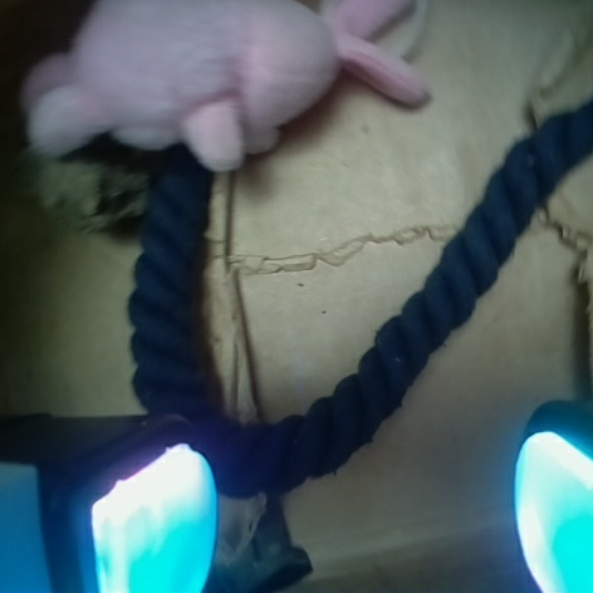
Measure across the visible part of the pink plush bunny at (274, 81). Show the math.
Actual size ≈ 10.4 cm
Endpoints: (25, 81), (424, 81)
Size in the image = 424 - 25 = 399 px
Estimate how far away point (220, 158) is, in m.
0.098
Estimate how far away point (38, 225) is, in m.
0.130
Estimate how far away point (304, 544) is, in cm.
13.1
